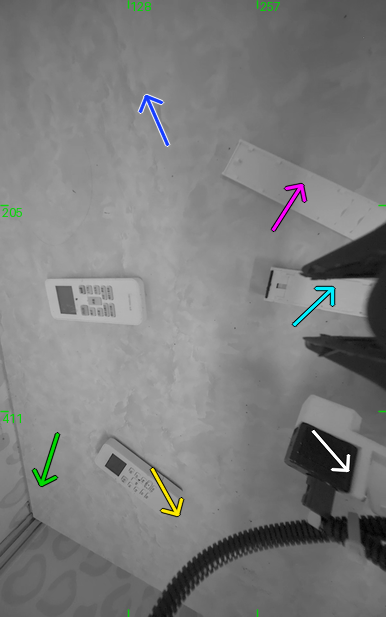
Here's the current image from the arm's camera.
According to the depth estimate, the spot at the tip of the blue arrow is 20 cm from the camera.
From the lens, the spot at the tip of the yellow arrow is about 33 cm away.
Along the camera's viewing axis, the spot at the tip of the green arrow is 44 cm out.
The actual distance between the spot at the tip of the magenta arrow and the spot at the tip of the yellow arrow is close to 46 cm.
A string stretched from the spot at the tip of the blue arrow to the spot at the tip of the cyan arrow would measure 24 cm.
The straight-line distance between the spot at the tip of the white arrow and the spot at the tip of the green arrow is 56 cm.
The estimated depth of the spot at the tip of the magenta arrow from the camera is 18 cm.
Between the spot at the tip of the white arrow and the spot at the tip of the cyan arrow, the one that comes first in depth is the spot at the tip of the white arrow.
